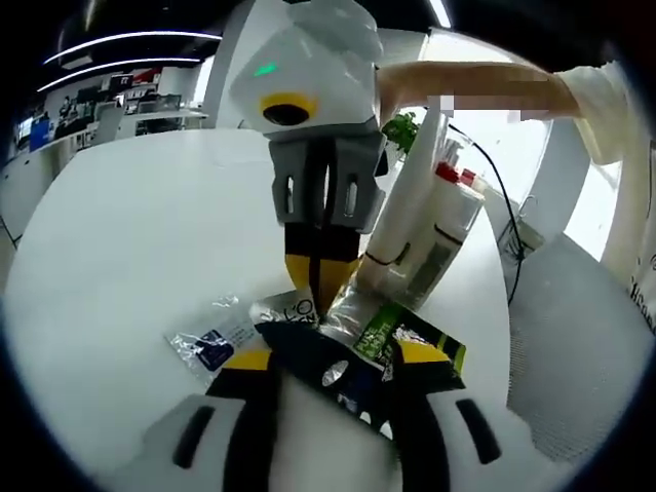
Does the surface at (224, 349) lie farther from the camera than the surface at (502, 196)? (Y/N)
N

is the camera less than 39 centimetres away from the surface at (507, 328)
(Y/N)
Y

Of the surface at (477, 225) and the surface at (227, 78), which has the smaller depth?
Looks like the surface at (477, 225).

In terms of distance from the camera, does the surface at (242, 213) exceed the surface at (284, 77)? (Y/N)
Y

